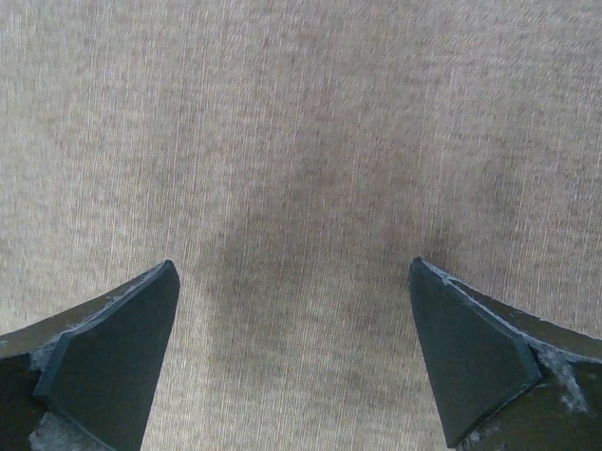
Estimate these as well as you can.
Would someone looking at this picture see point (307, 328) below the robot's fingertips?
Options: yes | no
yes

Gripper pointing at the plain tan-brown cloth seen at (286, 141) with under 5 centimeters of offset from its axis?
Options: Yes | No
Yes

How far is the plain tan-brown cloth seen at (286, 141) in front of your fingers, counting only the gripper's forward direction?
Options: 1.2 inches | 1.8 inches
1.8 inches

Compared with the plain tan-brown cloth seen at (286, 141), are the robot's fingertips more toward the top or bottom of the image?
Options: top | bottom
bottom

